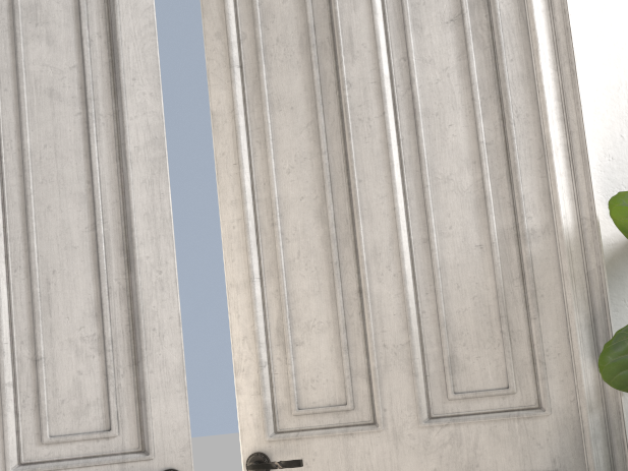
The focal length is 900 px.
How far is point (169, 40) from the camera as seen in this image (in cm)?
4063

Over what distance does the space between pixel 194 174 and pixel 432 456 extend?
40634mm

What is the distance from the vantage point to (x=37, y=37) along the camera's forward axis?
260 cm

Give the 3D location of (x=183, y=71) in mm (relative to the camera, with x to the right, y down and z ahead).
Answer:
(-5804, -7293, 41177)

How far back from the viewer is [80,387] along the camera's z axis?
2429 mm

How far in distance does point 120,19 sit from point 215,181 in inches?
1589

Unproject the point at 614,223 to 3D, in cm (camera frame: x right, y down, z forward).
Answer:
(84, -3, 251)

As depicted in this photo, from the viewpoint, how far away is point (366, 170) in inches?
109

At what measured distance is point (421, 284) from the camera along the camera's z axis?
2.69m

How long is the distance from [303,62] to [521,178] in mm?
802

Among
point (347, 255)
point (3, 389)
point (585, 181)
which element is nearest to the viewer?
point (3, 389)

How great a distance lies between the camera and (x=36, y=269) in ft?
8.11

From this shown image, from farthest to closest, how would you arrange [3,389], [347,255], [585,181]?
[347,255] > [585,181] > [3,389]

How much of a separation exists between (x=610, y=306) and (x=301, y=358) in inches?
36.8

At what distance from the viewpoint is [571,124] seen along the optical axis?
259cm

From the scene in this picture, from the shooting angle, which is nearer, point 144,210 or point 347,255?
point 144,210

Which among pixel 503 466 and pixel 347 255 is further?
pixel 347 255

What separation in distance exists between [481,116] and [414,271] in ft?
1.64

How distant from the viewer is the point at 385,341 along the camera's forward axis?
268cm

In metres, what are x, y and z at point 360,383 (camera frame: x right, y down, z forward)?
(0.14, 0.45, 2.71)

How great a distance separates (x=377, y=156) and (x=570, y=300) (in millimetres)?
727

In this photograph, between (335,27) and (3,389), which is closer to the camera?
(3,389)

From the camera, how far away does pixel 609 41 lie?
2.67 meters
